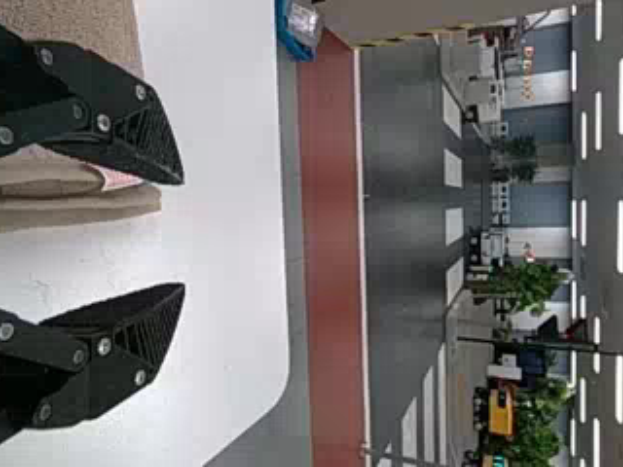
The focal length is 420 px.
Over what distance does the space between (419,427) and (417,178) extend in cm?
279.8

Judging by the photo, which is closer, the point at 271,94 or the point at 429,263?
the point at 271,94

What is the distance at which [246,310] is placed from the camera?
405 mm

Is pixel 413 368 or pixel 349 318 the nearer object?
pixel 349 318

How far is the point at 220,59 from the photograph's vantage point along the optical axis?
37.5 centimetres

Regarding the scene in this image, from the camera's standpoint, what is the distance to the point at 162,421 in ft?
1.028

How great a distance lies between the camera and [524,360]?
11.268 metres

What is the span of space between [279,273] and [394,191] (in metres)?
3.585

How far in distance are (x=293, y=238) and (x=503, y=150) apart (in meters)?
12.520

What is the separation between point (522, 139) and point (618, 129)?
17.872 ft

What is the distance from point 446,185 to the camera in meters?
6.503

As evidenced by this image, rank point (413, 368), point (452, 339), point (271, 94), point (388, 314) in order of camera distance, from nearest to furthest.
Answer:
point (271, 94), point (388, 314), point (413, 368), point (452, 339)

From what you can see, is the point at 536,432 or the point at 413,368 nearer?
the point at 413,368

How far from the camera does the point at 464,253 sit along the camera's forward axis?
8.283 m

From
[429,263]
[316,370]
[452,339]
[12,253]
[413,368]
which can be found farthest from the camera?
[452,339]

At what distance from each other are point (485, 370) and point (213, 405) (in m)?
11.595

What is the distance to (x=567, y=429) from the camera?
10.600 metres

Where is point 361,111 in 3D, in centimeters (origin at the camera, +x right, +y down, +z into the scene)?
(37.7, -91.7, 316.4)

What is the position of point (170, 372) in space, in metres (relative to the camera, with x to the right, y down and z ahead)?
(-0.105, 0.104, 0.321)

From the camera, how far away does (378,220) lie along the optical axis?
11.525 feet

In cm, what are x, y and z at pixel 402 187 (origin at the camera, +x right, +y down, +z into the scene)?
(90.2, -45.4, 415.7)

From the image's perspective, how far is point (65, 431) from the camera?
0.815ft

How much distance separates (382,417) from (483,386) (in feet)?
25.011
